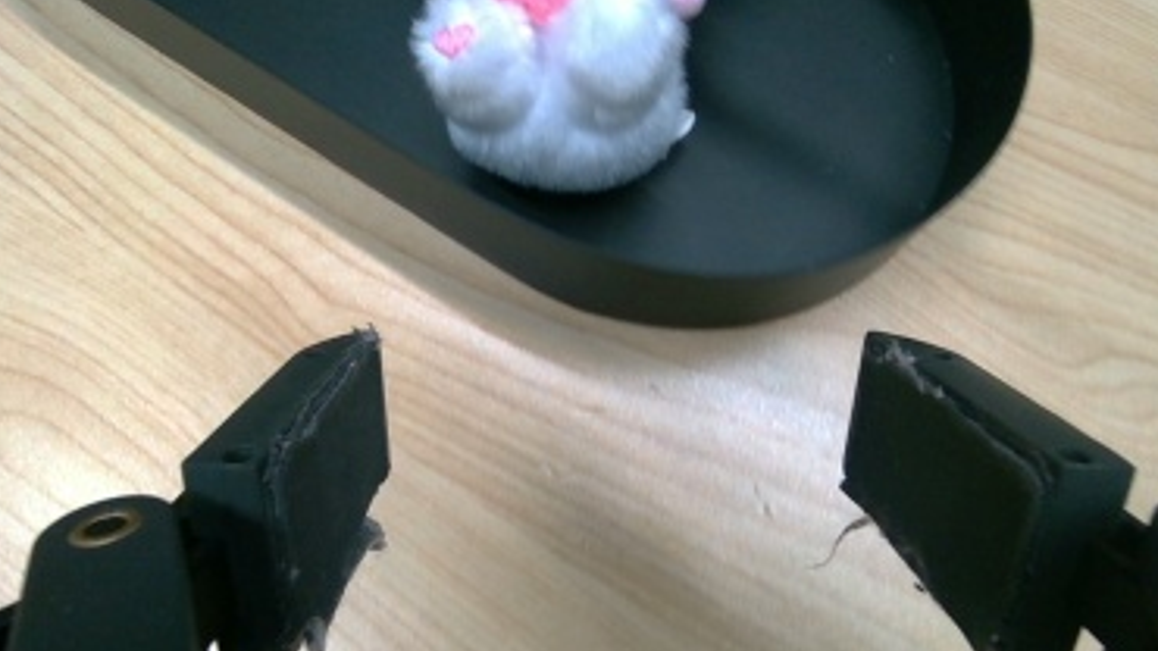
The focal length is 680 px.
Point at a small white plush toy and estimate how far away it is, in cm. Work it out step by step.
Position in the image: (546, 51)
Opposite edges: (427, 82), (683, 82)
Apparent size = 683 − 427 = 256 px
Physical size ≈ 5.0 cm
Depth = focal length × physical size ÷ apparent size = 680 × 5.0 ÷ 256 = 13.3 cm
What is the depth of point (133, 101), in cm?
17.6
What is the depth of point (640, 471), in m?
0.149
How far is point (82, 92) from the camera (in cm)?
17.6
